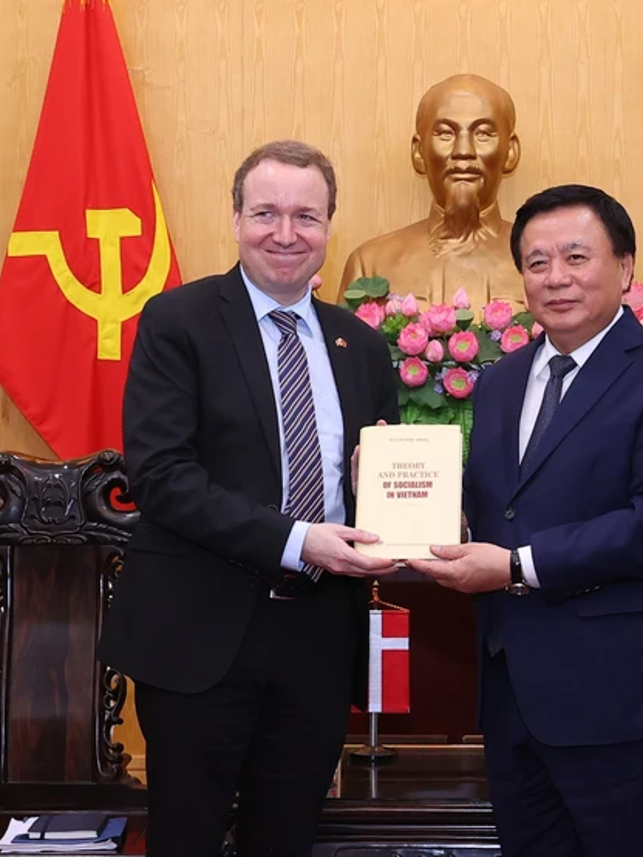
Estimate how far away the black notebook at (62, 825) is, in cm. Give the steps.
Edges: (30, 826), (106, 823)
Actual size ≈ 13.8 cm
Size in the image = √((106 − 30)² + (826 − 823)²) = 76 px
Focal length ≈ 1220 px
Distance = focal length × actual size ÷ size in the image = 1220 × 13.8 ÷ 76 = 221.5 cm
